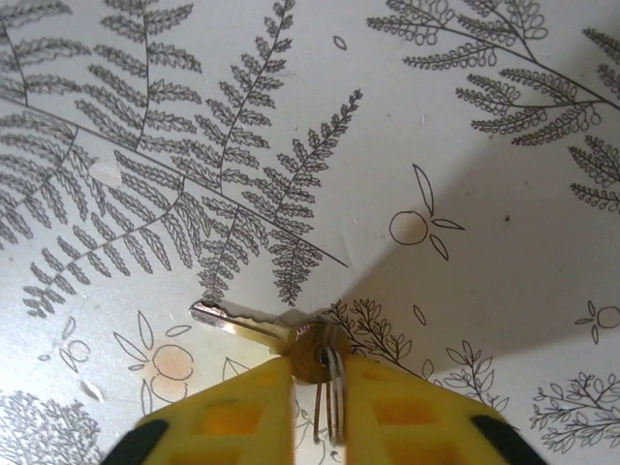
Seen from the camera, the key @ (247, 325) lies at a depth of 92 mm.
The depth of the spot at (39, 430) is 103 mm.
Looking through the camera, the spot at (26, 413) is about 101 mm away.
Judging by eye, the spot at (348, 202) is 83 mm from the camera.
A straight line from the key @ (247, 325) to the spot at (375, 223) would be 39 mm long.
The segment joining the spot at (303, 133) and the spot at (554, 390) has a length of 87 mm.
The spot at (306, 223) is at a depth of 85 mm.
